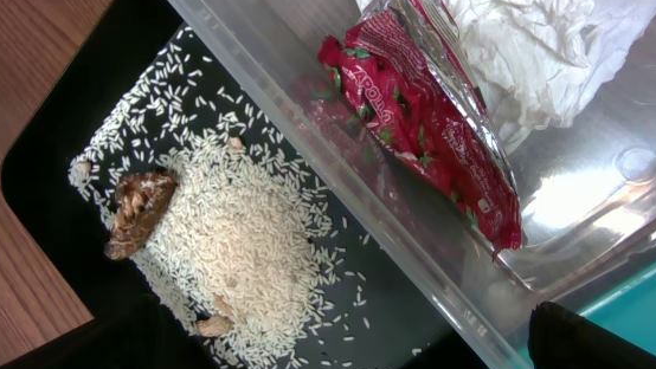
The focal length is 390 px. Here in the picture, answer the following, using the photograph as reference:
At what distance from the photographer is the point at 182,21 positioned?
248 millimetres

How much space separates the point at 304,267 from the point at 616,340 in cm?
18.2

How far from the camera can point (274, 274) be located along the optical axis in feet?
0.80

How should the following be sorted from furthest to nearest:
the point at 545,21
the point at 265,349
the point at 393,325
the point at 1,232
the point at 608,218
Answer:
the point at 1,232 > the point at 265,349 > the point at 393,325 > the point at 608,218 > the point at 545,21

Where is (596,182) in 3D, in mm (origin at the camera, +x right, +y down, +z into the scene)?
(134, -1, 184)

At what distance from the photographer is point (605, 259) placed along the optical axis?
0.597ft

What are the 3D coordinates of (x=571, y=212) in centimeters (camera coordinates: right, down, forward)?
(12.4, 1.4, 18.8)

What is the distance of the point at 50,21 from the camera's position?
283 mm

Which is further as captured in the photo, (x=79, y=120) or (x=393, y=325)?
(x=79, y=120)

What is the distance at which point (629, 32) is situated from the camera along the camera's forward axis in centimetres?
16.0

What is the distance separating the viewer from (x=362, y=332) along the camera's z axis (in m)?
0.23

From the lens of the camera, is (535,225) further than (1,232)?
No

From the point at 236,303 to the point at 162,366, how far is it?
6.1 cm

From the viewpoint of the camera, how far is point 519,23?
0.16 meters

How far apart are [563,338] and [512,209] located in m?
0.09

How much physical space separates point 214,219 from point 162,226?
1.64 inches

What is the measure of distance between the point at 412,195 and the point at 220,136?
130 mm

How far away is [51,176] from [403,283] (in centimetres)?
25.4

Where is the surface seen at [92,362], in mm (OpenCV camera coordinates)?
(-43, 33, 73)

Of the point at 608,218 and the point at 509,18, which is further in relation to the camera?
the point at 608,218

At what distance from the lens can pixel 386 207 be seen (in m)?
0.12

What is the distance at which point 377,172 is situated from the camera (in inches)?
6.88

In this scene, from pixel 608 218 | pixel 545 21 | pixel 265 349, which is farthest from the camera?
pixel 265 349
